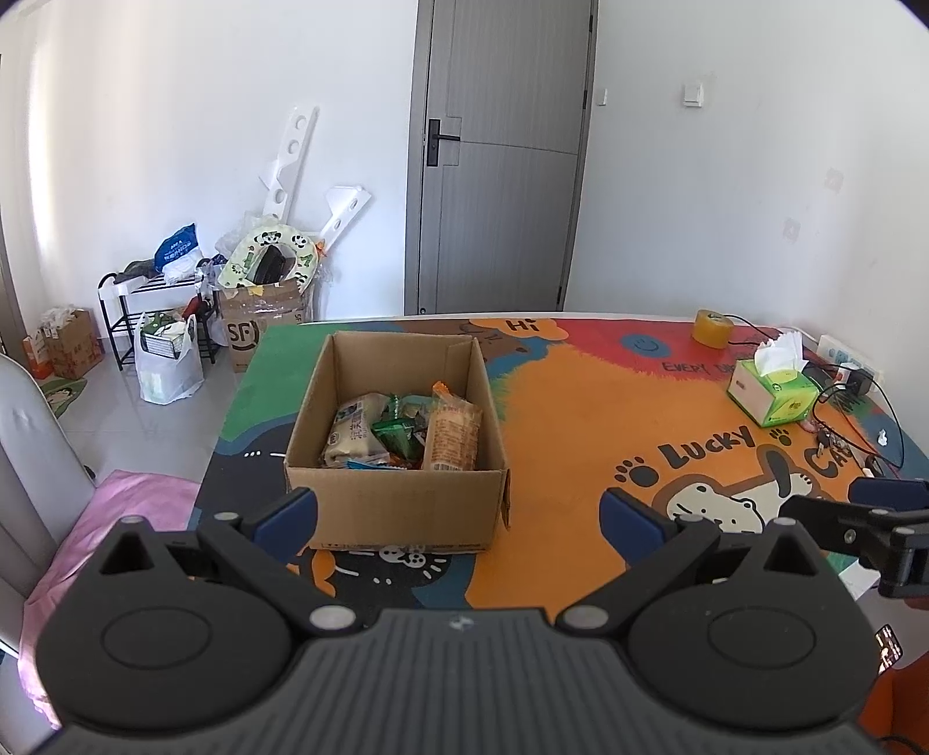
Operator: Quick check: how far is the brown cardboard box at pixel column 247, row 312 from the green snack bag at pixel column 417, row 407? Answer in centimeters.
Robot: 154.5 cm.
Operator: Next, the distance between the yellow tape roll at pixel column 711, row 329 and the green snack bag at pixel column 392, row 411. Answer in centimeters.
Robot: 62.0 cm.
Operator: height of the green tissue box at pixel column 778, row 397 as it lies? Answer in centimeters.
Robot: 6.6 cm.
